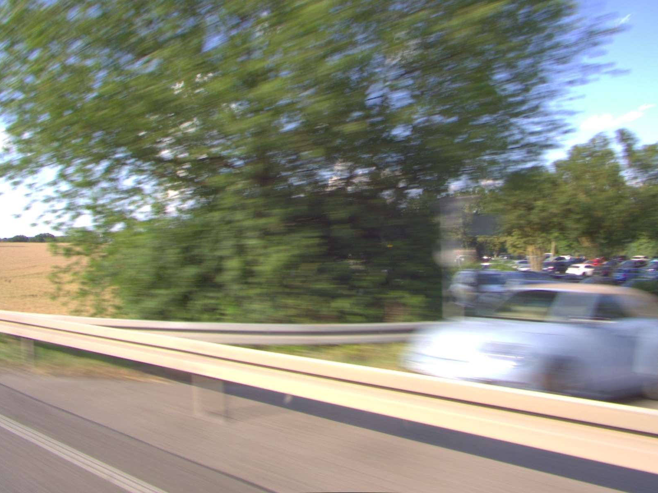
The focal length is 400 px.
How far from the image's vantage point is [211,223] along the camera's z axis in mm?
9185

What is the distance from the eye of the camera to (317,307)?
26.6ft

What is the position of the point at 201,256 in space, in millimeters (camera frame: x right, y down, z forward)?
(-2659, 208, 8558)

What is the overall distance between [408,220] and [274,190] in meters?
3.29

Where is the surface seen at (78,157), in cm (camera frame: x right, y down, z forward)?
(-681, -233, 1137)

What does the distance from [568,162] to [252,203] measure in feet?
85.0

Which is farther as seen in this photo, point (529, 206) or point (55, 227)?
point (529, 206)

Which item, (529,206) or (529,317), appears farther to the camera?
(529,206)

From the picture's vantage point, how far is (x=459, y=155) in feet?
24.7

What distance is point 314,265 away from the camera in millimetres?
8467

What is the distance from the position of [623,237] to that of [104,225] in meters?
28.4

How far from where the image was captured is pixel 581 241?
2735cm

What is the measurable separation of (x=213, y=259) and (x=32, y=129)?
11.6 ft

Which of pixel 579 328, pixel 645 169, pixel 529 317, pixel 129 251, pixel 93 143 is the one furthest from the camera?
pixel 645 169

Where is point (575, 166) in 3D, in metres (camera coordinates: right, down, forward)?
(16.00, -5.02, 25.56)

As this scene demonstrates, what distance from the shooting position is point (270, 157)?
822 cm

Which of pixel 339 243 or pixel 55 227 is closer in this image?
pixel 339 243

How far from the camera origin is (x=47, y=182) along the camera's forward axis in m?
12.2

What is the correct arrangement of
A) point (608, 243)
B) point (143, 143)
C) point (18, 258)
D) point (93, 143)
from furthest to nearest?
point (18, 258) > point (608, 243) > point (93, 143) > point (143, 143)

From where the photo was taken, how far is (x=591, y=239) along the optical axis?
26.6 m

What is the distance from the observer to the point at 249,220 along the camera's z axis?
7.65 m

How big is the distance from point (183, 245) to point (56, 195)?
209 inches

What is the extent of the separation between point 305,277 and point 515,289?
372 cm
